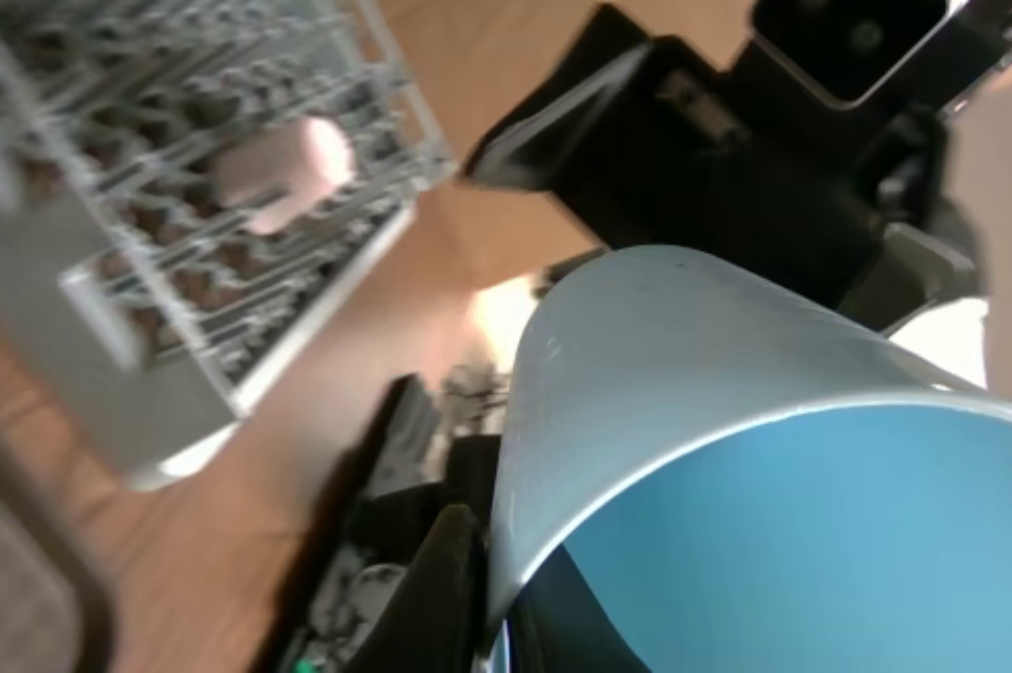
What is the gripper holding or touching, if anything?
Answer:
It appears to be holding the cup-shaped object by its rim, between dark fingers.
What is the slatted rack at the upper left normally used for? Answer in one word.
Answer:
Drying
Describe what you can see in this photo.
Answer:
A close-up view shows a white cup-shaped object with a blue inside at the lower right, above a brown wood-like surface. A pale dish rack with a small pink object in it is at the upper left. Black mechanical parts fill the upper right, and a bright light shines near the middle.
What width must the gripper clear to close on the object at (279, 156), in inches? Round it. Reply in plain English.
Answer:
Measured across, the object at (279, 156) comes to 3 inches.
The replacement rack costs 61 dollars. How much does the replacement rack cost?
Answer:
The replacement rack costs 61 dollars.
